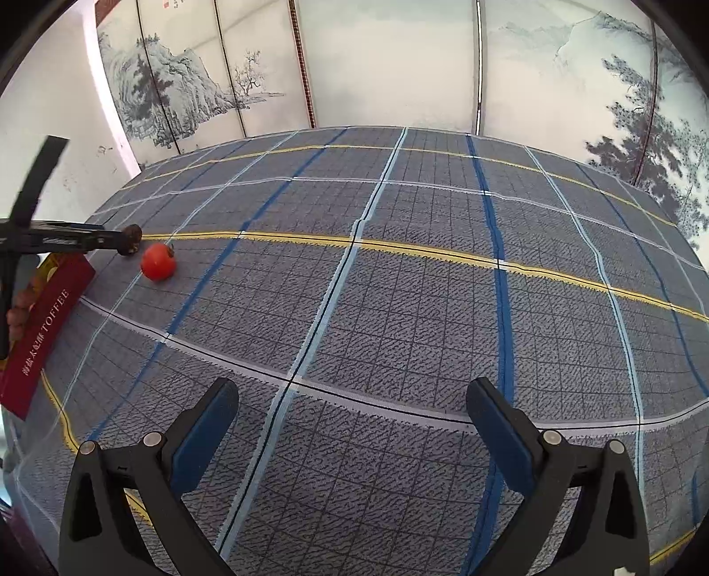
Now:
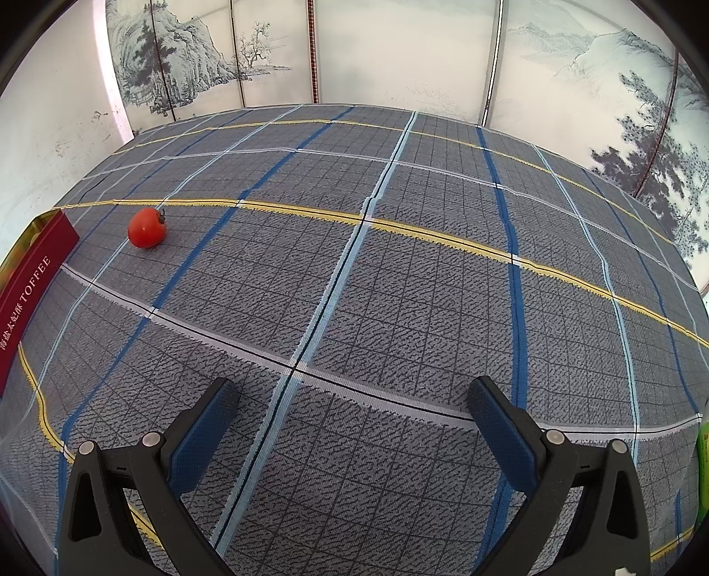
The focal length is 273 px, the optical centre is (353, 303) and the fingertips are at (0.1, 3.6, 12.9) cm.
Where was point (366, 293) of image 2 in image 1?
[355, 310]
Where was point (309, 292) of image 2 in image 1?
[304, 312]
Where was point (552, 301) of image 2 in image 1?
[541, 300]
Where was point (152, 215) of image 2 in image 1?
[162, 249]
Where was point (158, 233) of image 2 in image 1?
[169, 265]
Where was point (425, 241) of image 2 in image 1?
[411, 256]
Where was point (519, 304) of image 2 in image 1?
[505, 307]
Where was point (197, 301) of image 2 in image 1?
[206, 326]
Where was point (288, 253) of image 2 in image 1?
[285, 278]
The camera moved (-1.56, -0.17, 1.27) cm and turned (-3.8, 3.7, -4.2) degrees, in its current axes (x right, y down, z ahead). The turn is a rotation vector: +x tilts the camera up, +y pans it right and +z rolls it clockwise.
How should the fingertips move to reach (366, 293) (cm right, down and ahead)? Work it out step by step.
Same point in image 1: (355, 310)
Lens distortion: small
With the camera's turn undone = (355, 310) rotated by (3.8, -3.7, 4.2) degrees = (338, 291)
Parallax in x = 338 - 366 = -28 px
Pixels from centre = 338 - 353 = -15 px
Depth = (focal length * move right - pixels from centre * move ahead) / parallax = (273 * (-1.56) - (-15) * 1.27) / (-28) = (-425.88 - (-19.05)) / (-28) = -406.83 / (-28) = 14.5 cm
Right of the camera = (x - centre x) * depth / focal length = (366 - 353) * 14.5 / 273 = 0.7 cm
Down from the camera = (y - centre y) * depth / focal length = (293 - 303) * 14.5 / 273 = -0.5 cm
Offset = (right, down, depth) - fingertips = (0.7, -0.5, 14.5) - (0.1, 3.6, 12.9) = (0.6, -4.1, 1.6) cm
If I closed now, would that point be between the fingertips? no
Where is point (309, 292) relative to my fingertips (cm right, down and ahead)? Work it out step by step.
Same point in image 1: (304, 312)
Lens distortion: small
With the camera's turn undone = (304, 312) rotated by (3.8, -3.7, 4.2) degrees = (286, 290)
Parallax in x = 286 - 309 = -23 px
Pixels from centre = 286 - 353 = -67 px
Depth = (focal length * move right - pixels from centre * move ahead) / parallax = (273 * (-1.56) - (-67) * 1.27) / (-23) = (-425.88 - (-85.09)) / (-23) = -340.79 / (-23) = 14.8 cm
Right of the camera = (x - centre x) * depth / focal length = (309 - 353) * 14.8 / 273 = -2.4 cm
Down from the camera = (y - centre y) * depth / focal length = (292 - 303) * 14.8 / 273 = -0.6 cm
Offset = (right, down, depth) - fingertips = (-2.4, -0.6, 14.8) - (0.1, 3.6, 12.9) = (-2.5, -4.2, 1.9) cm
If I closed now, would that point be between the fingertips? no
